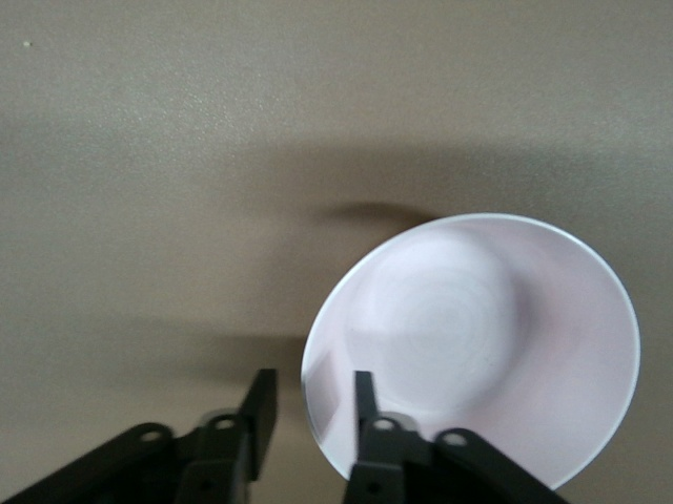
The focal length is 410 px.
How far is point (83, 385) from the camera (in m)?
0.184
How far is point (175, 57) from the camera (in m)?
0.154
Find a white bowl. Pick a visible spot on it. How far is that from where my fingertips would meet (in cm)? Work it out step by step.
Where the fingertips would meet: pixel (314, 410), depth ≈ 16.4 cm
White bowl: pixel (491, 326), depth ≈ 18.2 cm
Ahead = object depth - fingertip depth = 18.2 - 16.4 = 1.8 cm
Right of the fingertips ≈ 7.8 cm
Down from the fingertips ≈ -3.1 cm
Straight-line distance = sqrt(ahead^2 + right^2 + down^2) = sqrt(1.8^2 + 7.8^2 + (-3.1)^2) = 8.6 cm
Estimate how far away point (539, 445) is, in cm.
16.7
